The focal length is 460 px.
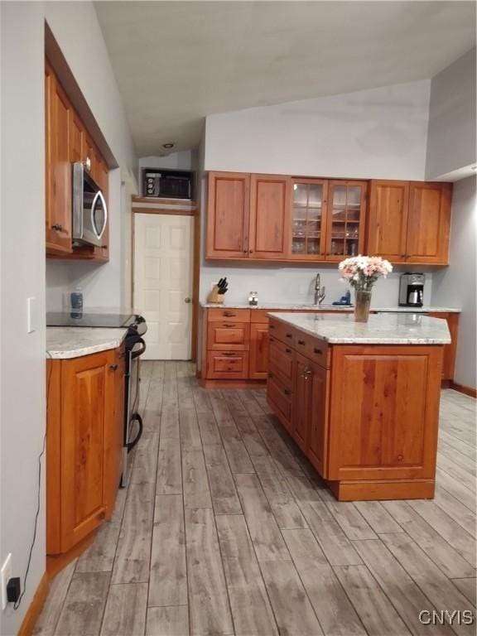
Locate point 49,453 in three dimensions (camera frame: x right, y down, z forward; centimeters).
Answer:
(-71, 51, 170)

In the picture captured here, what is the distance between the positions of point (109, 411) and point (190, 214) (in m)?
4.49

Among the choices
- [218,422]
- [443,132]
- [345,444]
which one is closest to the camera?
[345,444]

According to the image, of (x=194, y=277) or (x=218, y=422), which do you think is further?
(x=194, y=277)

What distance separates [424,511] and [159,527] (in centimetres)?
137

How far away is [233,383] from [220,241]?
61.0 inches

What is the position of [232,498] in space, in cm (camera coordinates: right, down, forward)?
(-3, 98, 247)

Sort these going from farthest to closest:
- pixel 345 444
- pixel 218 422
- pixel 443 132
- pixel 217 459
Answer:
pixel 443 132, pixel 218 422, pixel 217 459, pixel 345 444

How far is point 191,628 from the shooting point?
5.03ft

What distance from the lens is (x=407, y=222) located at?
17.1 feet

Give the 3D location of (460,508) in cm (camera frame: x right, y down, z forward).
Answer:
(119, 101, 243)

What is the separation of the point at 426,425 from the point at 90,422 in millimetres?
1743

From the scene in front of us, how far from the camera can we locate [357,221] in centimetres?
520

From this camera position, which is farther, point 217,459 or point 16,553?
point 217,459

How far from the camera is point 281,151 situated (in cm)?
502

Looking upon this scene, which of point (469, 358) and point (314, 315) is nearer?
point (314, 315)

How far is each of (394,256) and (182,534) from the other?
409 cm

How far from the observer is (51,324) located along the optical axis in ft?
8.30

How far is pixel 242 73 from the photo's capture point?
3943 millimetres

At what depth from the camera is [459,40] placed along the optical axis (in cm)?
423

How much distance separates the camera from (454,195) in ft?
17.2

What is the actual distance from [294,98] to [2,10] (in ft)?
13.8

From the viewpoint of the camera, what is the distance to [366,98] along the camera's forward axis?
5086 millimetres
